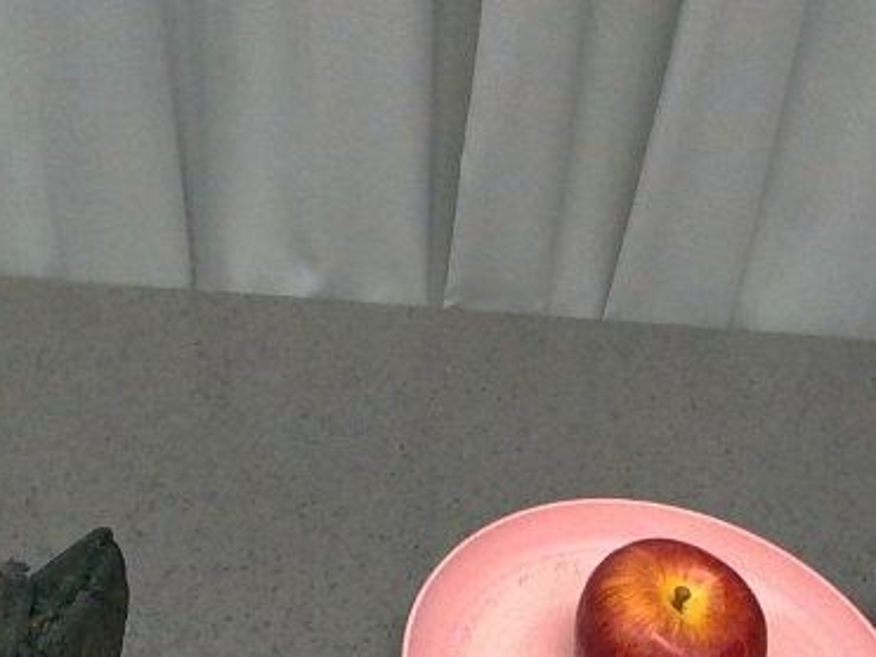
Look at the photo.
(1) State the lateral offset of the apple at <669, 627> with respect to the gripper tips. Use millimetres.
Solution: Right: 89 mm
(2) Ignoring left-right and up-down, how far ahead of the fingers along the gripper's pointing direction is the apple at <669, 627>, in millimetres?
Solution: 201 mm
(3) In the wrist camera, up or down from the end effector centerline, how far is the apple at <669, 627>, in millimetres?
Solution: Down: 203 mm
